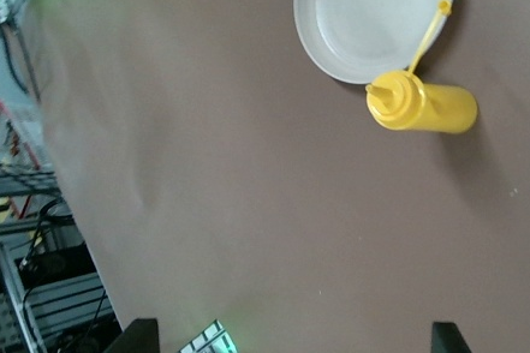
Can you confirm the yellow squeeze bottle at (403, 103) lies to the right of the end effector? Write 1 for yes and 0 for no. 1
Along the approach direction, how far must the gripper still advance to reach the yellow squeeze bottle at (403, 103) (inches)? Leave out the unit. 7.5
